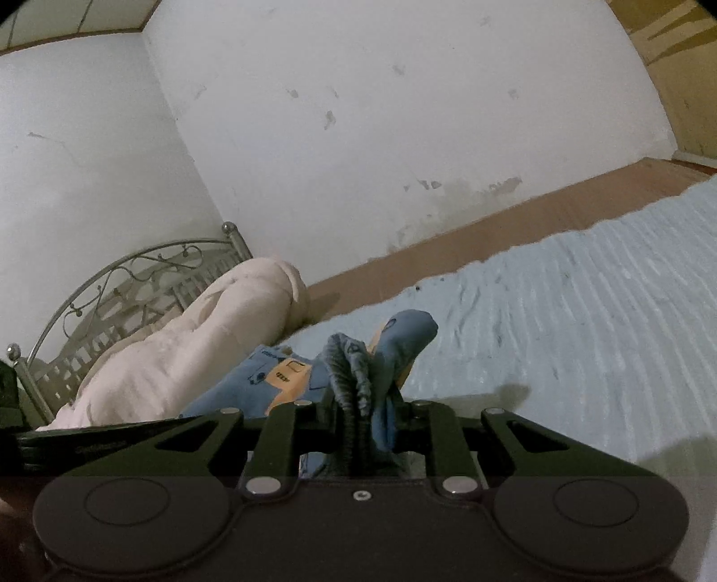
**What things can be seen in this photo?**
A black gripper, a blue and orange cloth item, a bed with a pale striped sheet, a cream rolled bedding item, a metal headboard and worn white walls.

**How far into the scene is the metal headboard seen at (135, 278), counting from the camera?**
About 1.38 meters

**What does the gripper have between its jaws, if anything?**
Bunched blue fabric

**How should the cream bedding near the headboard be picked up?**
Pinch a fold and lift slowly

